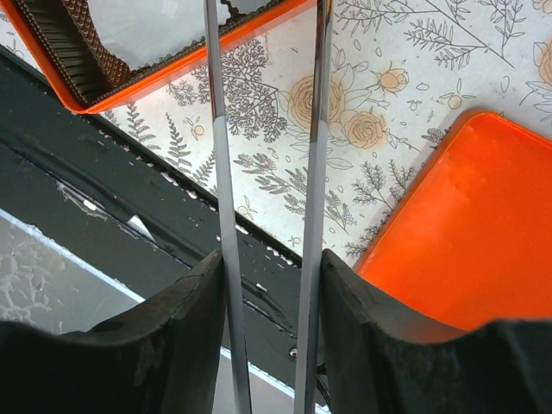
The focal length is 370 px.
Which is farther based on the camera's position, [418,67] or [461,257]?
[461,257]

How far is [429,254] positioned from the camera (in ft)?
1.002

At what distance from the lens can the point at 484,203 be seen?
0.285 meters

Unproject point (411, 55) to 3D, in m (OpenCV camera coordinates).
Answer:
(0.093, -0.103, 0.255)

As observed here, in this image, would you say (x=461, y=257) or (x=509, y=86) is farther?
(x=461, y=257)

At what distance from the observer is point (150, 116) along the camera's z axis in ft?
0.943

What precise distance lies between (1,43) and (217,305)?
0.292 metres

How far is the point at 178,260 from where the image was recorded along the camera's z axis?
332mm

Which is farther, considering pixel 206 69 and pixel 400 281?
pixel 400 281

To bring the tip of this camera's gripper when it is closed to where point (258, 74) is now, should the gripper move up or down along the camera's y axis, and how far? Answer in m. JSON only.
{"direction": "up", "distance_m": 0.115}

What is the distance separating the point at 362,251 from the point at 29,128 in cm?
29.1

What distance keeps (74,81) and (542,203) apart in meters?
0.345

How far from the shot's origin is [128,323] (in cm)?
7.5

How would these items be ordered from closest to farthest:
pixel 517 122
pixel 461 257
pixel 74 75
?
pixel 74 75, pixel 517 122, pixel 461 257

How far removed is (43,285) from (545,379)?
415 mm

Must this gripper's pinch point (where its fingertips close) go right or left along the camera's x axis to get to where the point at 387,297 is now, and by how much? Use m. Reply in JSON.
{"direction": "right", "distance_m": 0.030}

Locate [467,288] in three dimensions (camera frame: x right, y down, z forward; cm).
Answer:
(16.3, 6.9, 31.4)

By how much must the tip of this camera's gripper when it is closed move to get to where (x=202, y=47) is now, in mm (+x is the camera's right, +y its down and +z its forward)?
(-41, -111, 64)

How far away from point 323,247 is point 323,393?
15.9 centimetres

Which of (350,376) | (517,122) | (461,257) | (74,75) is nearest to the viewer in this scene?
(350,376)

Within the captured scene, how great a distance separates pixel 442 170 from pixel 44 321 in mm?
400

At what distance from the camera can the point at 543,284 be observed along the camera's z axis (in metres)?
0.307

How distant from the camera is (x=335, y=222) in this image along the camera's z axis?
30.7cm

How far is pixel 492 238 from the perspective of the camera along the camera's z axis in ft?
0.969

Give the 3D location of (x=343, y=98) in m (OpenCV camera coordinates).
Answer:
(0.049, -0.078, 0.270)

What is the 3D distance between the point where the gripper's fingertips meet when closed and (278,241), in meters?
0.171

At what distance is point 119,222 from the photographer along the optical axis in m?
0.322
